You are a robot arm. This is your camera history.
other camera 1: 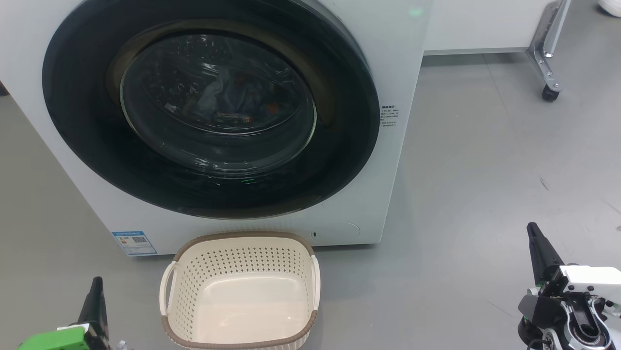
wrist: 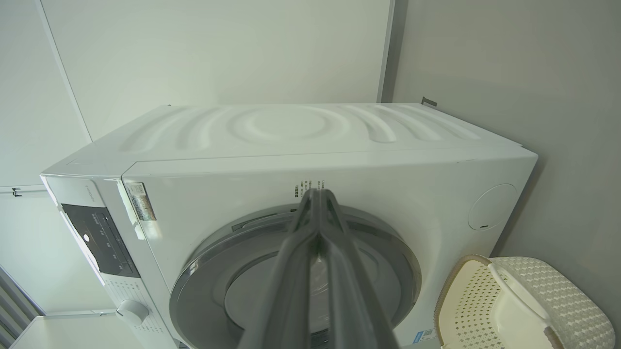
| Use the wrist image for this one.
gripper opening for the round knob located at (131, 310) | 48 mm |
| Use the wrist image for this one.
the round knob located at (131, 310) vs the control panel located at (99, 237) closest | The control panel |
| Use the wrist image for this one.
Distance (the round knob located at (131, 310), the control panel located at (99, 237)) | 149 mm |
